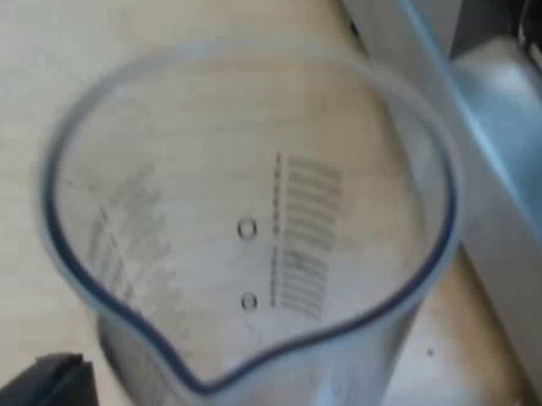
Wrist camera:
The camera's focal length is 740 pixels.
<question>Find the distance between pixel [54, 73] and the camera.
A) 383 millimeters
B) 272 millimeters</question>
<answer>B</answer>
<question>depth of pixel [176, 347]
A) 140 millimeters
B) 201 millimeters</question>
<answer>B</answer>
<question>Give me the range from the camera to pixel [361, 304].
A) 539 millimeters
B) 338 millimeters
C) 212 millimeters</question>
<answer>C</answer>
<question>What's the 3D distance pixel [402, 303] to pixel [54, 73]?
A) 224 millimeters
B) 149 millimeters</question>
<answer>B</answer>
<question>Looking at this photo, what's the depth of pixel [402, 303]?
A) 457 millimeters
B) 999 millimeters
C) 209 millimeters
D) 95 millimeters</question>
<answer>C</answer>
<question>What's the distance to pixel [22, 212] from the camera position?
A) 89 millimeters
B) 230 millimeters
C) 55 millimeters
D) 143 millimeters</question>
<answer>B</answer>
<question>What's the distance from my viewpoint to pixel [485, 31]?
A) 326 millimeters
B) 201 millimeters</question>
<answer>B</answer>
